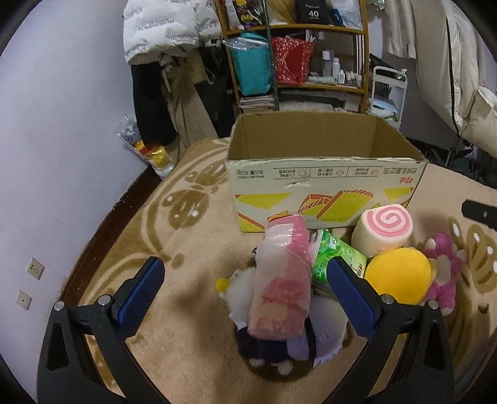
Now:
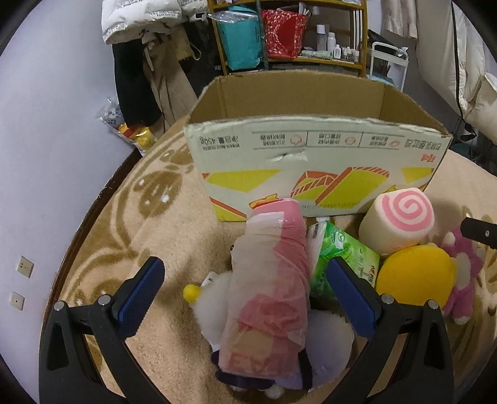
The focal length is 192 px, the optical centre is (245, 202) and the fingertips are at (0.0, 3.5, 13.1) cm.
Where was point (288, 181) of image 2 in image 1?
[296, 201]
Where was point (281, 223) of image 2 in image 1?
[291, 231]
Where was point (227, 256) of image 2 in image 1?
[248, 258]
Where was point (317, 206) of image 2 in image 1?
[318, 220]
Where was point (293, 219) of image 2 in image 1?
[300, 229]
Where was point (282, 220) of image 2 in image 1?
[292, 229]
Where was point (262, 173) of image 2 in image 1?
[279, 195]
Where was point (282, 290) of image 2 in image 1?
[293, 274]
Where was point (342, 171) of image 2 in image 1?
[335, 194]
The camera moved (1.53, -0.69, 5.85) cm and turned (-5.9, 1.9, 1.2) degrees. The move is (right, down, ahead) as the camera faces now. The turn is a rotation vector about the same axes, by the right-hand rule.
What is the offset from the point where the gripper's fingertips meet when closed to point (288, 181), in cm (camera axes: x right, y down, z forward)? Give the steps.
Same point in image 1: (296, 201)
Lens distortion: small
Without the rotation = (296, 201) rotated by (5.9, -1.9, -1.2) degrees = (289, 180)
Shift in x = 289 - 288 = 1 px, too small to triangulate
Estimated depth ≈ 15.3 cm
Right of the camera = (x - centre x) · depth / focal length = (288 - 245) · 15.3 / 192 = 3.4 cm
Down from the camera = (y - centre y) · depth / focal length = (181 - 202) · 15.3 / 192 = -1.7 cm
Offset = (right, down, depth) - fingertips = (3.4, -1.7, 15.3) - (0.0, 3.5, 13.1) = (3.4, -5.2, 2.2) cm
Between the fingers? no
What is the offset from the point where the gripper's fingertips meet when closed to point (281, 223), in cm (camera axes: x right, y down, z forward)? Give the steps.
Same point in image 1: (291, 231)
Lens distortion: small
Without the rotation = (291, 231) rotated by (5.9, -1.9, -1.2) degrees = (284, 210)
Shift in y = 210 - 223 = -13 px
Pixels from centre = 210 - 202 = 8 px
Depth = (focal length · move down - pixels from centre · move ahead) / shift = (192 · (-0.69) - 8 · 5.85) / (-13) = (-132.48 - 46.8) / (-13) = -179.28 / (-13) = 13.8 cm
Right of the camera = (x - centre x) · depth / focal length = (281 - 245) · 13.8 / 192 = 2.6 cm
Down from the camera = (y - centre y) · depth / focal length = (223 - 202) · 13.8 / 192 = 1.5 cm
Offset = (right, down, depth) - fingertips = (2.6, 1.5, 13.8) - (0.0, 3.5, 13.1) = (2.6, -2.0, 0.7) cm
Between the fingers? maybe
